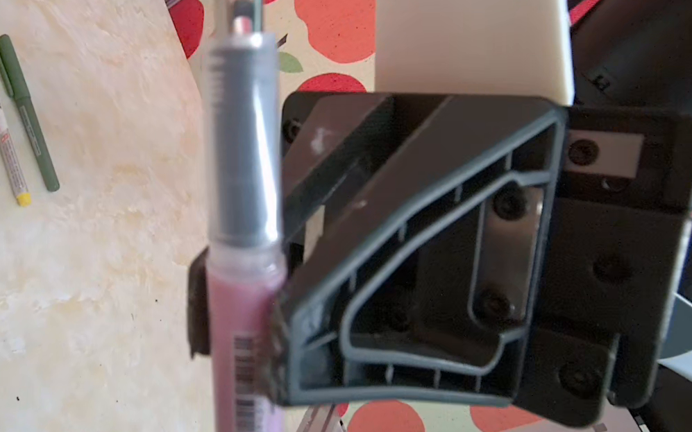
**Find the depth of the uncapped pink pen near [248, 365]. Round it. Don't use digits.**
Seven centimetres.

**What's the z-distance of the spot at [574, 128] from the camera? Round it. Don't use digits.**
Thirteen centimetres.

**I want to know how far the spot at [171, 15] is from the uncapped pink pen near [248, 365]. Round it. Don't use digits.**
Ninety-three centimetres.

**distance from camera to the spot at [400, 373]? Round it. Don't use digits.**
Ten centimetres.

